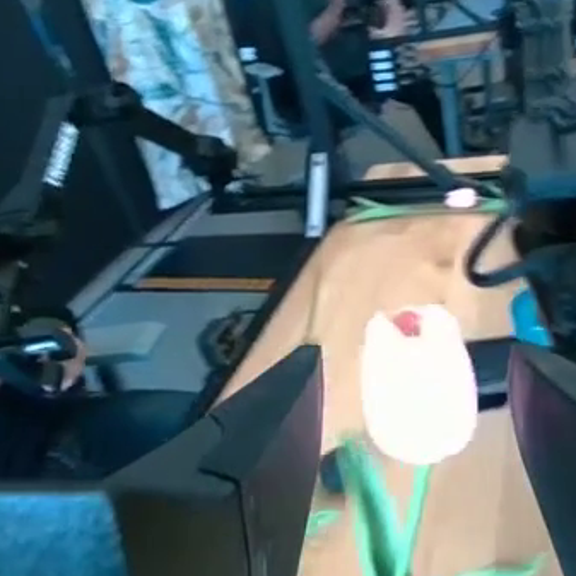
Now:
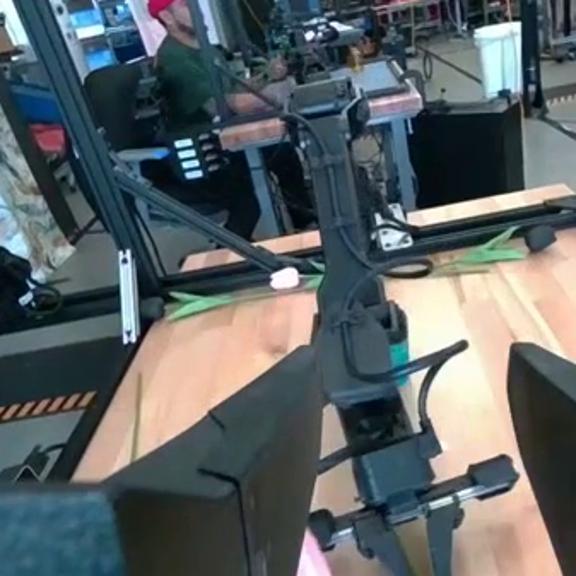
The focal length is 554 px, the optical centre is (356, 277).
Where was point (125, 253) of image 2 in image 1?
[319, 156]
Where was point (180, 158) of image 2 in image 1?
[373, 69]
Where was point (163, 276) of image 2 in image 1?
[348, 181]
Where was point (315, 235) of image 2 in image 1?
[498, 159]
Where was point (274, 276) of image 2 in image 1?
[450, 194]
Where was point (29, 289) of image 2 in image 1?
[235, 178]
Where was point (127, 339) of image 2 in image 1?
[311, 233]
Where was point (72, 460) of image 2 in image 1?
[260, 325]
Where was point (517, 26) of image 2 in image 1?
out of view
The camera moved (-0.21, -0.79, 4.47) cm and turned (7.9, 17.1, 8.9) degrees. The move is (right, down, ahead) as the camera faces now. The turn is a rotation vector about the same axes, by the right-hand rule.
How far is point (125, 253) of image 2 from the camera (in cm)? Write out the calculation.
Same point in image 1: (319, 156)
Lens distortion: small
Without the rotation = (319, 156) rotated by (-7.9, -17.1, -8.9) degrees = (133, 250)
Shift in x = 133 − 125 = 8 px, too small to triangulate
Depth ≈ 86.5 cm
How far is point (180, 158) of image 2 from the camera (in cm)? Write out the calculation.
Same point in image 1: (373, 69)
Lens distortion: small
Without the rotation = (373, 69) rotated by (-7.9, -17.1, -8.9) degrees = (180, 158)
Shift in x = 180 − 180 = 0 px, too small to triangulate
Depth ≈ 212.2 cm
